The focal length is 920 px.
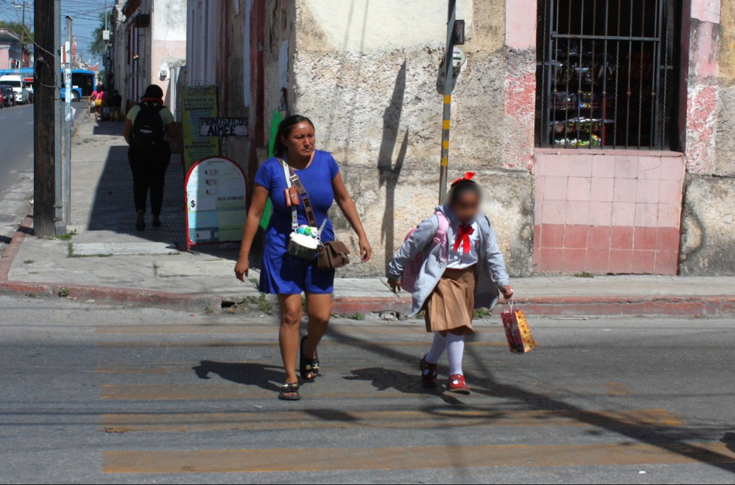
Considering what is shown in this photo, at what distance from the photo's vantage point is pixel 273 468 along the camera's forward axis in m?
4.58

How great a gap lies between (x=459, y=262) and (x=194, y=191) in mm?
5802

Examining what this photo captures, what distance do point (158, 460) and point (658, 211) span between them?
7.05m

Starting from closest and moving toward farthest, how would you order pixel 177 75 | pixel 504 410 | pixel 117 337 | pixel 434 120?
pixel 504 410 < pixel 117 337 < pixel 434 120 < pixel 177 75

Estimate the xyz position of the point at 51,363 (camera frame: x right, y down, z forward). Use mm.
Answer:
(-2255, 859, 6551)

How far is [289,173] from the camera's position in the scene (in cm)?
571

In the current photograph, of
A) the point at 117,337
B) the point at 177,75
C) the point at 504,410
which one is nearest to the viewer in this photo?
the point at 504,410

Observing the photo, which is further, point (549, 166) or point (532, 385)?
point (549, 166)

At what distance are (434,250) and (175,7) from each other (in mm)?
26525

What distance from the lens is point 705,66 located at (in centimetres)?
1003

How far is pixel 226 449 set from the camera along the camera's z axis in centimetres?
483

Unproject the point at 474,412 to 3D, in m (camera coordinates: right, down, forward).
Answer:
(0.66, 1.04, 5.66)

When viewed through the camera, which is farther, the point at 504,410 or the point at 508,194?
the point at 508,194

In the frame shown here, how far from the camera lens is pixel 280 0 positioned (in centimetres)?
1023

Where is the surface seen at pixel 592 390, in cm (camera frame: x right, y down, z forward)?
(152, 100, 621)

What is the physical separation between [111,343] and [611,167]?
18.7 ft

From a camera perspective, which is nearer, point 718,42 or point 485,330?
point 485,330

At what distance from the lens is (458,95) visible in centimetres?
971

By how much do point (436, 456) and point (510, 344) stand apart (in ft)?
3.95

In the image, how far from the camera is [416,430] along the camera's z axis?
5242 mm

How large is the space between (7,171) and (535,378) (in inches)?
688

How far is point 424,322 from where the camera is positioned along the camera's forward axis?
8.60 metres

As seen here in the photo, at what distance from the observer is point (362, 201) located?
9.61 m
